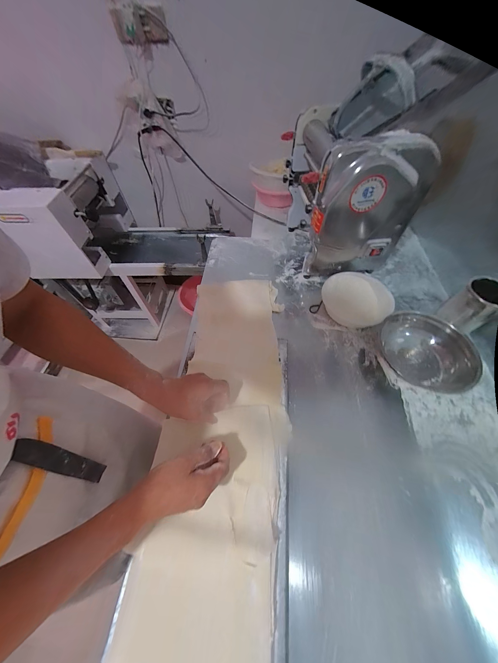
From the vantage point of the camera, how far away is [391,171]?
1.552ft

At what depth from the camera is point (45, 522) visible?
1.098 ft

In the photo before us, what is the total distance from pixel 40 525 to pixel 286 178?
1.03 meters

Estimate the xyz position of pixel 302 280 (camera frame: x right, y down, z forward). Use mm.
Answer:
(183, -174, 758)

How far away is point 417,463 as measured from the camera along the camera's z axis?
454mm

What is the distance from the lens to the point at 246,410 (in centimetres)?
48.5

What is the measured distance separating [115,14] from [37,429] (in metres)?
1.17

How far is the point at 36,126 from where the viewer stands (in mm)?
1105

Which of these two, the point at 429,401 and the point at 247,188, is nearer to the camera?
the point at 429,401

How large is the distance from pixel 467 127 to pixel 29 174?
5.759 feet

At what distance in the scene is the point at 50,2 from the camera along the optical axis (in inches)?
29.38

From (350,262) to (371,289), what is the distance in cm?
15.3

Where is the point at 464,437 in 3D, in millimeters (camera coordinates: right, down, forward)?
(477, 235, 492)

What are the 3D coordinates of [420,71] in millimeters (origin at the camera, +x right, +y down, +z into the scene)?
(422, -642, 547)

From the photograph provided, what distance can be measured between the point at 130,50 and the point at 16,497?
4.102 feet

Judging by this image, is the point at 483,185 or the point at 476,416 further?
the point at 483,185

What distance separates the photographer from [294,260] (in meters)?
0.82

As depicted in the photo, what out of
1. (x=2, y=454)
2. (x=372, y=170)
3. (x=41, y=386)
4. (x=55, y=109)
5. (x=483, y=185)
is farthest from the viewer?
(x=55, y=109)

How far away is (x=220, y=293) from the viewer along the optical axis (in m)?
0.70

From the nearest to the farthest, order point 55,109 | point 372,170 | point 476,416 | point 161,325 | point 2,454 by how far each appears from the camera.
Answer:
1. point 2,454
2. point 372,170
3. point 476,416
4. point 55,109
5. point 161,325

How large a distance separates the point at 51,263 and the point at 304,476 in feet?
4.22

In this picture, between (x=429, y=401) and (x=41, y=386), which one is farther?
(x=429, y=401)

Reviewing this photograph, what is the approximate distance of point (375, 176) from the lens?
473mm
